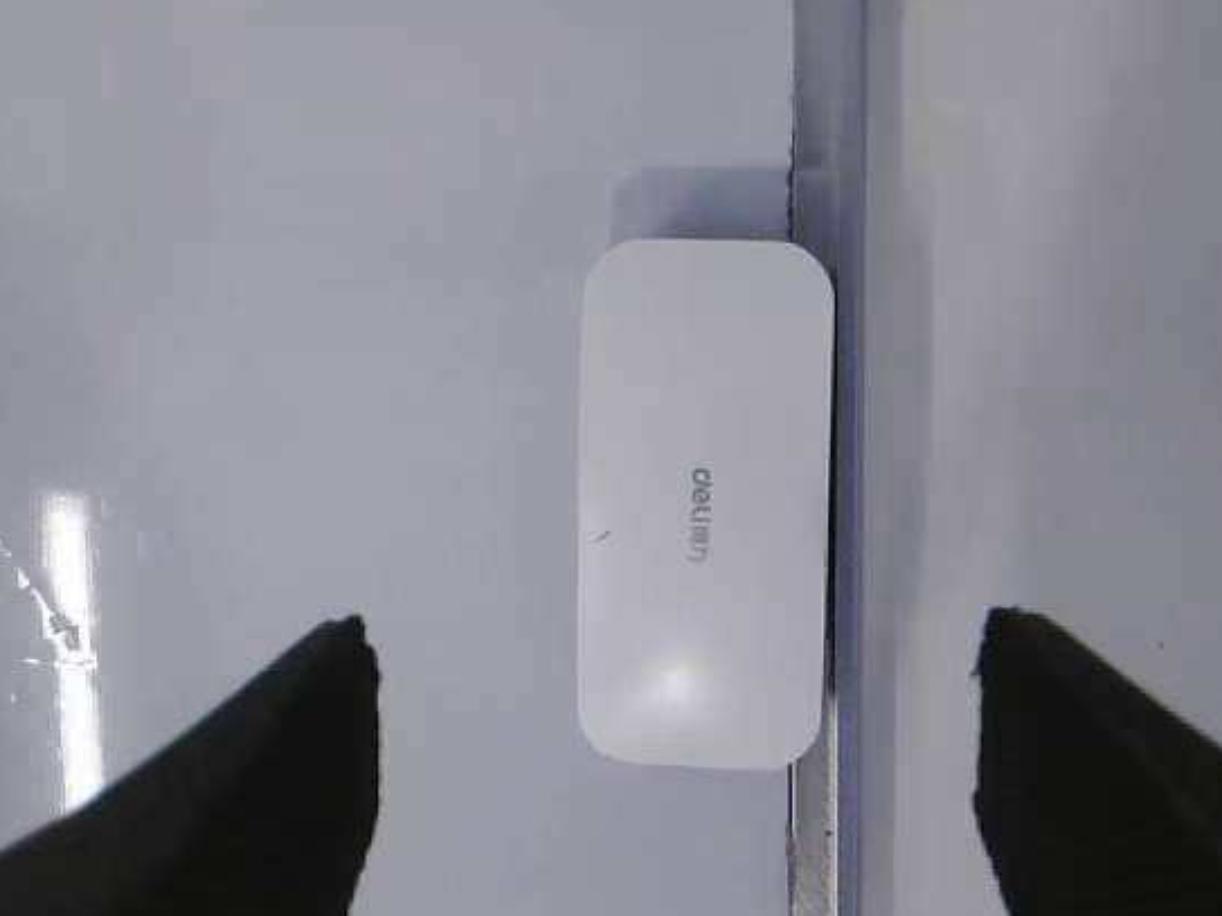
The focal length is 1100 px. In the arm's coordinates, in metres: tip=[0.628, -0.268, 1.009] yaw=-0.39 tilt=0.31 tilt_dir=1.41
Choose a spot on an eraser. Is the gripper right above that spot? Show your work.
Eraser: pixel (705, 507)
Going straight down, the gripper lands at: (706, 487)
Gap right in the image ~ 0.000 m
Gap up in the image ~ -0.004 m
Image right, in the arm's axes = (cos(yaw), sin(yaw)) = (cos(-0.39), sin(-0.39)) = (0.925, -0.380)
Image up, in the arm's axes = (-sin(yaw), cos(yaw)) = (0.380, 0.925)
Move = gap right * image right + gap up * image up = 0.000 * (0.925, -0.380) + (-0.004) * (0.380, 0.925) = (-0.002, -0.004) m
Target = tip + move = (0.628, -0.268) + (-0.002, -0.004) = (0.626, -0.272) m
Distance to move = sqrt((-0.002)**2 + (-0.004)**2) = 0.004 m
Lined up (within 0.02 m)? 0.004 < 0.02, so yes
